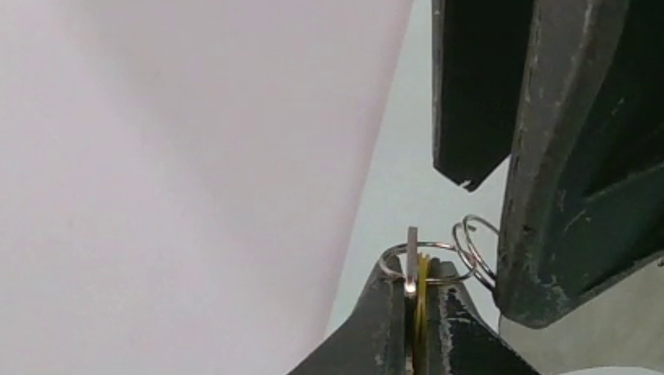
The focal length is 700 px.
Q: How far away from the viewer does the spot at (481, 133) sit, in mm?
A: Approximately 153 mm.
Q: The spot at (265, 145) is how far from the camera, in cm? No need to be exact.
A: Around 68 cm.
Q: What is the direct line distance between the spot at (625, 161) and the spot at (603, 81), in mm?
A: approx 22 mm
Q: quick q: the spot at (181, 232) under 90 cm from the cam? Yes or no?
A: yes
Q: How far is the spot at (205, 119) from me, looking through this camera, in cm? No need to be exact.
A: It's roughly 66 cm from the lens.
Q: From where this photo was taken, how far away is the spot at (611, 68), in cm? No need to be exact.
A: Maybe 9 cm.
